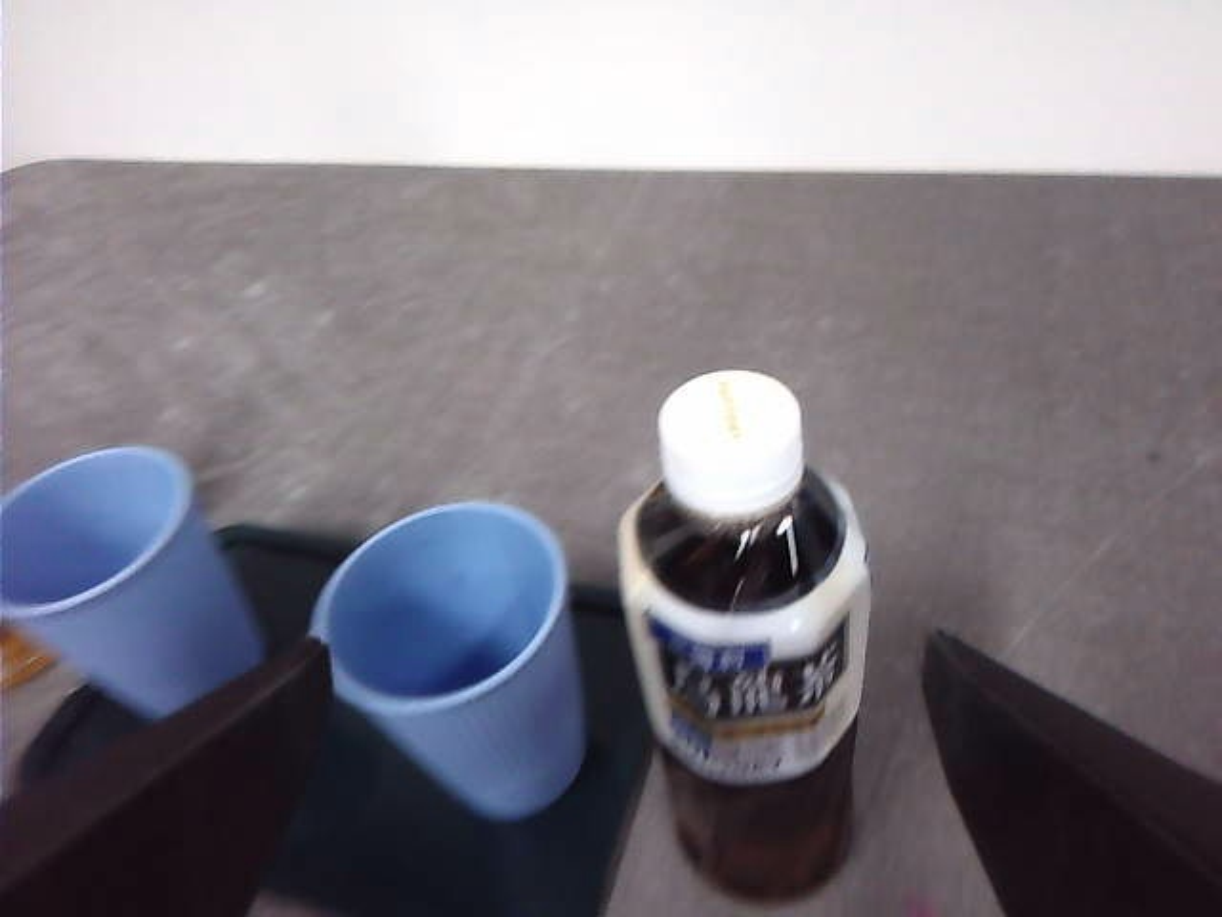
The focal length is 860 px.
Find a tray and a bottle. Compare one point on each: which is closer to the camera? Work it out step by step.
Tray: at (379, 841), depth ≈ 33.4 cm
Bottle: at (745, 577), depth ≈ 18.8 cm
Comparison: 18.8 < 33.4
Closer: bottle
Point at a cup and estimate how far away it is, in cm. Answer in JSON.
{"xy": [96, 545], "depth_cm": 36.4}
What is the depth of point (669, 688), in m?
0.217
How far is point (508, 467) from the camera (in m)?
0.474
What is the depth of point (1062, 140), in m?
0.598
